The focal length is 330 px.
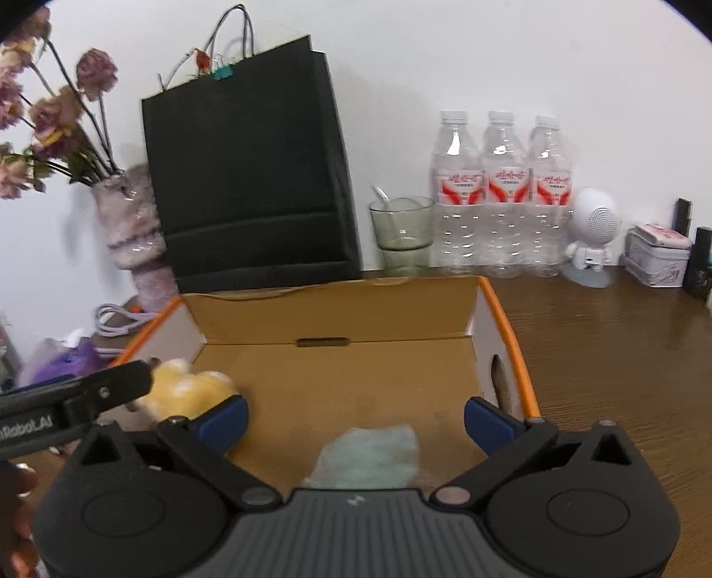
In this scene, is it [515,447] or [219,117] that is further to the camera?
[219,117]

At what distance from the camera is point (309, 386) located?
308 millimetres

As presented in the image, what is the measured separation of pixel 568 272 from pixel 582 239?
55mm

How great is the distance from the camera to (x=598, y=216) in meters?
0.338

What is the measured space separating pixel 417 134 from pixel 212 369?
0.394 metres

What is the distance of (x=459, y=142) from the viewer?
355mm

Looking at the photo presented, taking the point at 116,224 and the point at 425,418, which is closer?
the point at 425,418

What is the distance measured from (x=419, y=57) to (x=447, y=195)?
0.655 ft

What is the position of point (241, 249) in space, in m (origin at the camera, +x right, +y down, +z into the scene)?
(-0.145, -0.090, 0.396)

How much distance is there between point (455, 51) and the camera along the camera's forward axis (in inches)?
12.34

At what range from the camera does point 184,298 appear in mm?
350

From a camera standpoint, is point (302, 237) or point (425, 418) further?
point (302, 237)

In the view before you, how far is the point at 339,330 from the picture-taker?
34.6 cm

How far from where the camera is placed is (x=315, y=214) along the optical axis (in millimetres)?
355

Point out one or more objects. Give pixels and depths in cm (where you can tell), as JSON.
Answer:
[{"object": "glass", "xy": [402, 231]}, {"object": "tin", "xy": [658, 260]}, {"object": "iridescent bag", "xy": [369, 458]}, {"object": "white figurine", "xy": [592, 235], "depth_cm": 36.0}]

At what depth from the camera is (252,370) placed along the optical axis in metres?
0.338

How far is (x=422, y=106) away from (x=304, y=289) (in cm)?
29.3

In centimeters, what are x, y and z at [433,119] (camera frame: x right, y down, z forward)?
(10.2, -26.8, 37.6)
